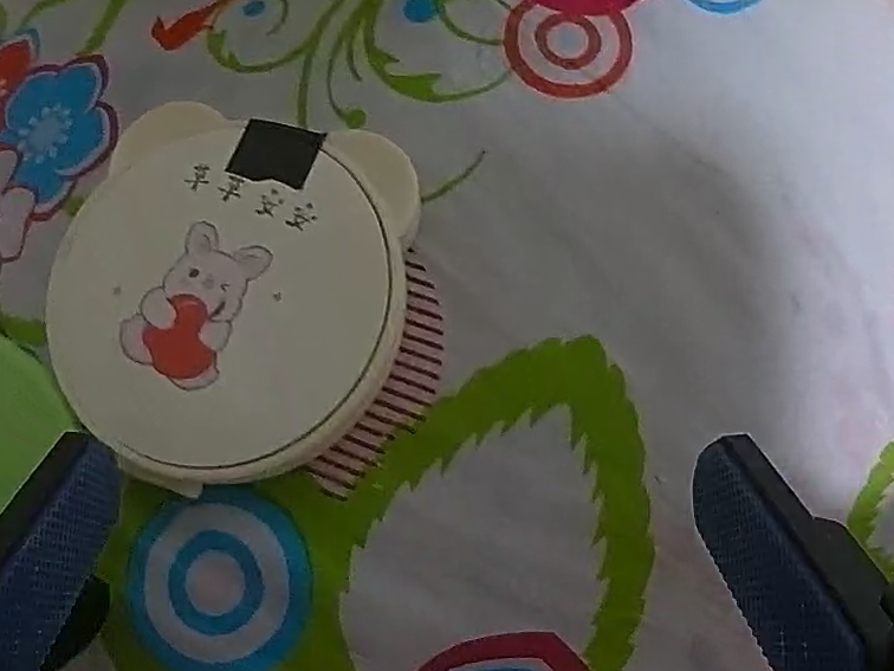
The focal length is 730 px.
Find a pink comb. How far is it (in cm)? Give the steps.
Position in the image: (397, 388)
Edges: (340, 498), (437, 297)
Apparent size = sqrt((437 - 340)**2 + (498 - 297)**2) = 223 px
True size ~ 4.2 cm
Depth = focal length * true size / apparent size = 730 * 4.2 / 223 = 13.7 cm
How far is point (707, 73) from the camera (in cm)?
15.3
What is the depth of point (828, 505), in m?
0.114
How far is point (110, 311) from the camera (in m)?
0.135
